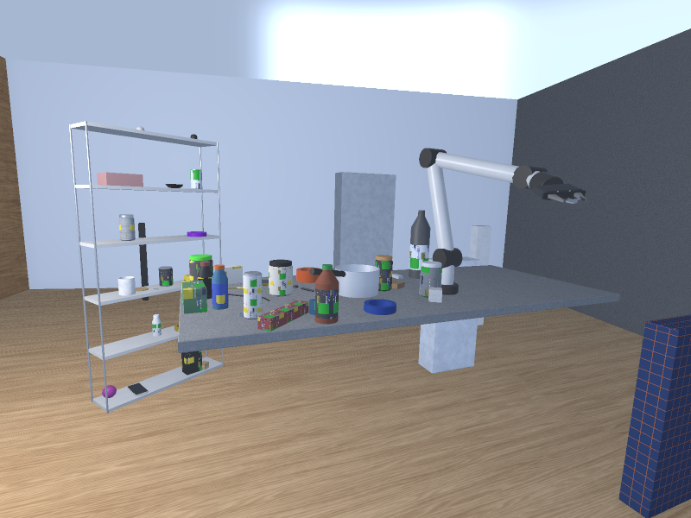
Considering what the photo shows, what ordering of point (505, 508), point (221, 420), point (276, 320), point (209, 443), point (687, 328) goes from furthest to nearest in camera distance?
point (221, 420), point (209, 443), point (505, 508), point (687, 328), point (276, 320)

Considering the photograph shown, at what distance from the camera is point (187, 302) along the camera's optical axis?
113.6 centimetres

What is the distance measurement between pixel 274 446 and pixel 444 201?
1312 mm

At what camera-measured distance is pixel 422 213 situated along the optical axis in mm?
1729

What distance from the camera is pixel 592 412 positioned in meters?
2.093

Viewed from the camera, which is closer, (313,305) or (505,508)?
(313,305)

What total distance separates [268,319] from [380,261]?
0.598 meters

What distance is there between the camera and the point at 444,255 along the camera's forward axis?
4.713 ft

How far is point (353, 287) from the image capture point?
4.498ft

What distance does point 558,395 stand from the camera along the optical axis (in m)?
2.264

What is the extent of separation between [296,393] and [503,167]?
5.385ft

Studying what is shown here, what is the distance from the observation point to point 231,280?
60.28 inches

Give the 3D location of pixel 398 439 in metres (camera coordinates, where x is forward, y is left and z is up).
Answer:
(1.806, -0.251, -0.857)

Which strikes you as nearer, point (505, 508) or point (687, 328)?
point (687, 328)

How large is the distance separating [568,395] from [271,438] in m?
1.739

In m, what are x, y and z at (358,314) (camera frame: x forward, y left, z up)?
(1.176, -0.039, -0.172)

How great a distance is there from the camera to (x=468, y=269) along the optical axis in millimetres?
2019

